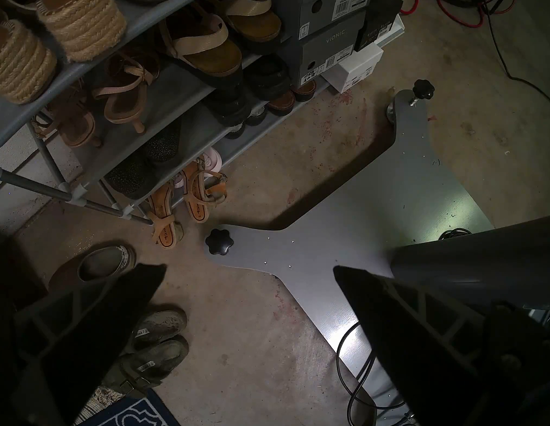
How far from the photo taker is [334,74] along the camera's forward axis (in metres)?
0.724

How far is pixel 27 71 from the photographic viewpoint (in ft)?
0.555

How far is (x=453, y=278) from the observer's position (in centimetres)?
43.3

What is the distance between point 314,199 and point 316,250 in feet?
0.544

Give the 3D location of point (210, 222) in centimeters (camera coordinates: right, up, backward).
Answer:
(-17.5, -2.7, -71.8)

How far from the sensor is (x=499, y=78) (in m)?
0.859

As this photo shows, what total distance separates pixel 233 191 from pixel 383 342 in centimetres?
68.1

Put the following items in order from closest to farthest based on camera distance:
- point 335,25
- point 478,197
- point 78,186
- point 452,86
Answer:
point 78,186 < point 335,25 < point 478,197 < point 452,86

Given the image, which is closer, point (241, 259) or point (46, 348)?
point (46, 348)

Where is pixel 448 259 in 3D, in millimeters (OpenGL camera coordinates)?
(298, -80, -445)

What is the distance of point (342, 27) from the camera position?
0.457 metres

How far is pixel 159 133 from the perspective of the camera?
0.466 metres

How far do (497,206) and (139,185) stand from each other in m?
0.997

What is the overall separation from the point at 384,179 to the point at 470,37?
81.5 cm

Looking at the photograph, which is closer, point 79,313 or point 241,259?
point 79,313

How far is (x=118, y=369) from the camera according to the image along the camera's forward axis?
586 millimetres

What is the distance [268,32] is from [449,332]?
428 millimetres

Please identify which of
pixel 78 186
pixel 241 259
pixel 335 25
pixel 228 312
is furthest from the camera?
pixel 228 312

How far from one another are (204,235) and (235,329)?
0.261m

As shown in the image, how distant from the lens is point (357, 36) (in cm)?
54.2

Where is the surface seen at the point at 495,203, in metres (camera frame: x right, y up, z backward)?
(0.686, 0.026, -0.765)

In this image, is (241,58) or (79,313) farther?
(241,58)

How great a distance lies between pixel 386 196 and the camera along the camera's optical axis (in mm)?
673
